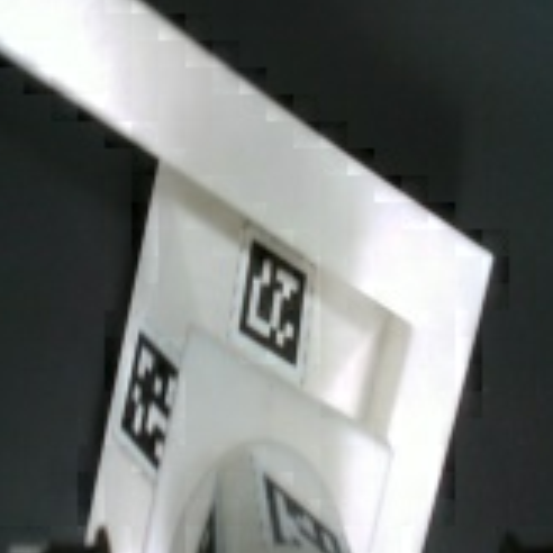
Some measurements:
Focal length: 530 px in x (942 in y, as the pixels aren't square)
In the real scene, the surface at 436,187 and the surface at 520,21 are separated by 4 cm, point to point.
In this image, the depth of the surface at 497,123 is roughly 20 cm.
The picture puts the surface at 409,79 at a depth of 19 cm.
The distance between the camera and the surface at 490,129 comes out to 20 cm.
